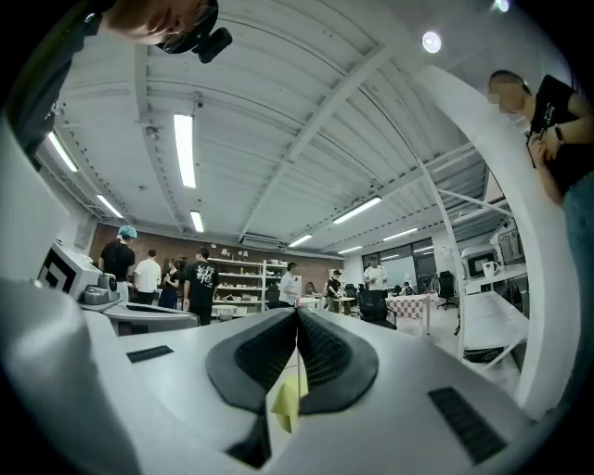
Query: From this vantage point, how far off is pixel 392,199? A rough figure will do. Say it as you would aloud.
Result: nine feet
Query: From this vantage point, how far off is pixel 364,176? A rough figure will do. Say it as you would aloud.
Result: seven feet
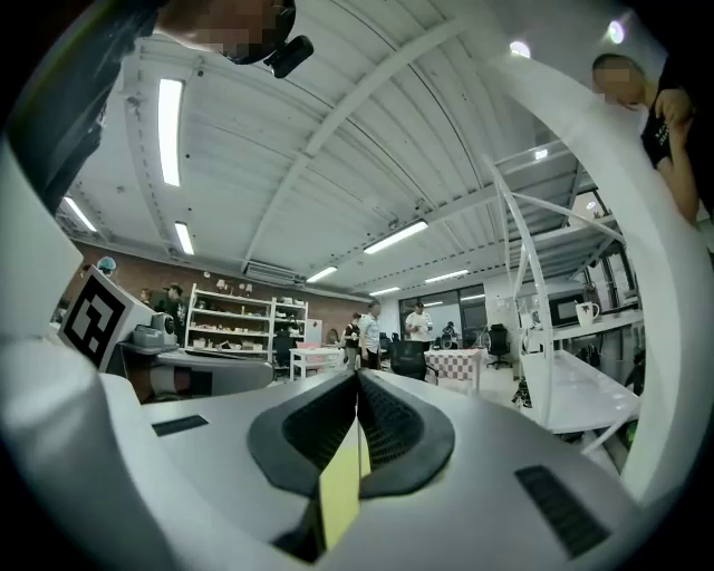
Query: From this vantage point, how far off is pixel 456,203? A rough figure will do. Say it as you would aloud.
Result: seven feet
Query: From this vantage point, how far off is pixel 238,327? A rough figure will do. Say it as you would aloud.
Result: twelve feet
